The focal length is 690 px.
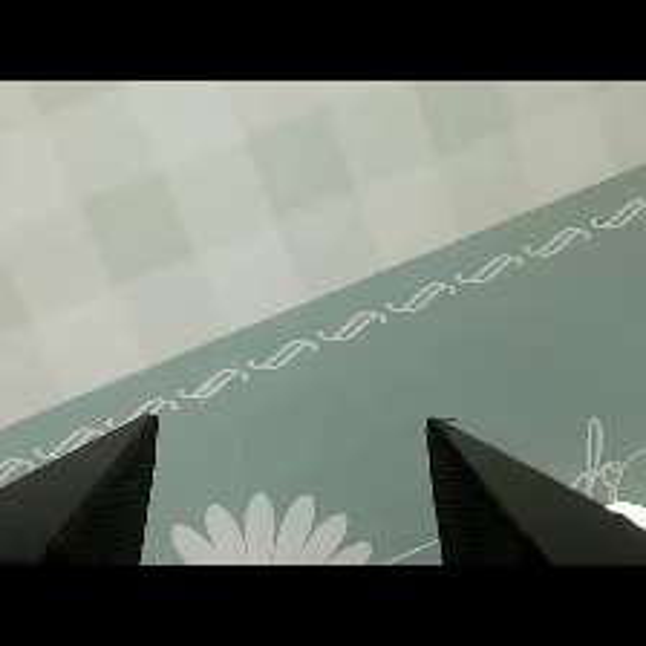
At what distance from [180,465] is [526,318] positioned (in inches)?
6.91

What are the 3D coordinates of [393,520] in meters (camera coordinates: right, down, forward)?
(0.044, 0.090, 0.332)

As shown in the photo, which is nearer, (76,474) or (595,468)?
(76,474)

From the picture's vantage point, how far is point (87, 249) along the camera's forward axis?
0.990 feet

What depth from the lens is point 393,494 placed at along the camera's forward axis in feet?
1.084

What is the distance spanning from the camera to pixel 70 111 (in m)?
0.294

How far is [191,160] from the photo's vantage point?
0.991 ft

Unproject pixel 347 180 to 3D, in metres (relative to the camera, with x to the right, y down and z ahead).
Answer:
(0.021, -0.069, 0.310)

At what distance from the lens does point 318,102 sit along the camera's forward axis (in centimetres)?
30.5

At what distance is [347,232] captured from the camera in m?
0.313

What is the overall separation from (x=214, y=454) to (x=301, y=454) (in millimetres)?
40

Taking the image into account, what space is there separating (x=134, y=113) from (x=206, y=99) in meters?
0.032

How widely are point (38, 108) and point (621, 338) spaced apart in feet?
0.936

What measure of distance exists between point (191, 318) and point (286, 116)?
9.9 cm

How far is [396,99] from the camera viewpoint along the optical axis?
1.011 ft

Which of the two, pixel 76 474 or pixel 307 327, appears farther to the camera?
pixel 307 327

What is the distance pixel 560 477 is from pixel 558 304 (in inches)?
3.36

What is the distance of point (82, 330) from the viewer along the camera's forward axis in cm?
30.5

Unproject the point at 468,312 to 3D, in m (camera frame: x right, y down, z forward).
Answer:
(0.078, -0.010, 0.323)

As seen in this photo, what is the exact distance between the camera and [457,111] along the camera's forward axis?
312 millimetres

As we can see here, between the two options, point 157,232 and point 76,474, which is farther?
point 157,232
